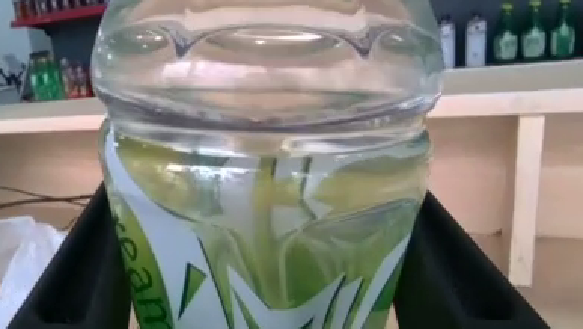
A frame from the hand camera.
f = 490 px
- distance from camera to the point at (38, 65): 78.6 in
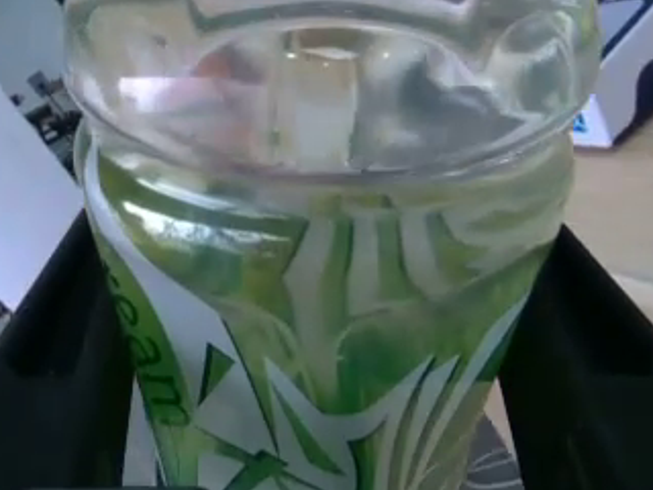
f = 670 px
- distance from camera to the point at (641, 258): 15.8 in
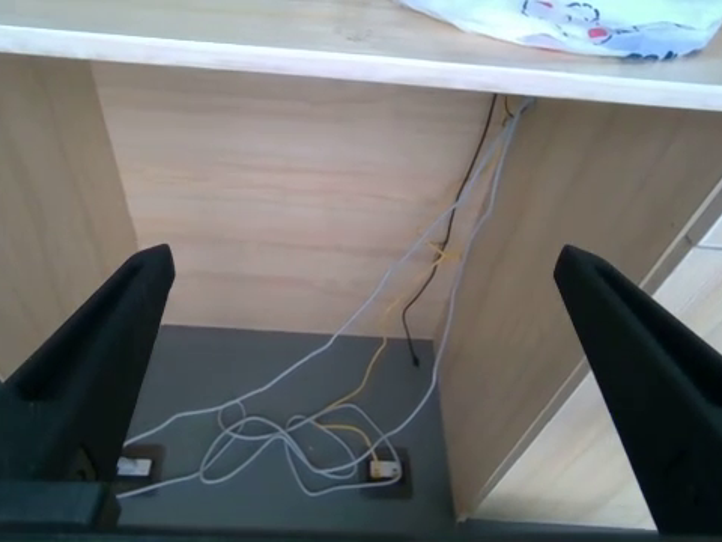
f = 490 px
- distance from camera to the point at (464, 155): 38.7 in
